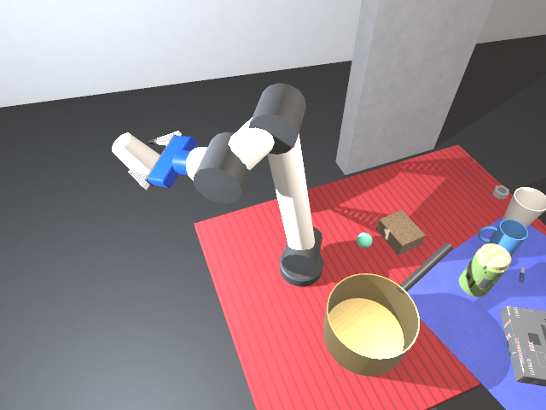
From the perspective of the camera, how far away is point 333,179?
2.34m

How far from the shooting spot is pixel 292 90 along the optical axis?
0.71 meters

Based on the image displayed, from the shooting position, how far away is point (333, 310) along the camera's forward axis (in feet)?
3.27

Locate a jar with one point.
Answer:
(485, 270)

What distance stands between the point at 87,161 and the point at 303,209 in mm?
2021

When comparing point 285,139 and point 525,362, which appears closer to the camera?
point 285,139

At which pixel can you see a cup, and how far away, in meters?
(135, 154), 0.851 meters

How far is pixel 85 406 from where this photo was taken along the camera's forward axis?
1.53 meters

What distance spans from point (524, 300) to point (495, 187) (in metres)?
0.38

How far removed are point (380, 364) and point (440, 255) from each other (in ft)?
0.97

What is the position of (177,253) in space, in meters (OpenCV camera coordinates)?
(-0.487, 0.244, 1.997)

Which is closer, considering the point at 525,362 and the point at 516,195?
the point at 525,362

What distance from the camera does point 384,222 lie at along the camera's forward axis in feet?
3.69

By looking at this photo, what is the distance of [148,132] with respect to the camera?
262.4cm

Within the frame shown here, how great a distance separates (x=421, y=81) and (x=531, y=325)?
143.1 cm

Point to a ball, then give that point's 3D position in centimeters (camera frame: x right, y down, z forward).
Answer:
[364,240], at (25.2, 9.7, 109.7)

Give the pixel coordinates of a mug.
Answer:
[503,240]

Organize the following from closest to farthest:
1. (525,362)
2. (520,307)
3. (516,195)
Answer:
(525,362)
(520,307)
(516,195)

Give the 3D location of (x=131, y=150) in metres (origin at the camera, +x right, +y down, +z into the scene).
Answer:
(-0.304, -0.117, 0.845)

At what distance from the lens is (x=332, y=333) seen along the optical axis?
859 millimetres

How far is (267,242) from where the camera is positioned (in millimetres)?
1139
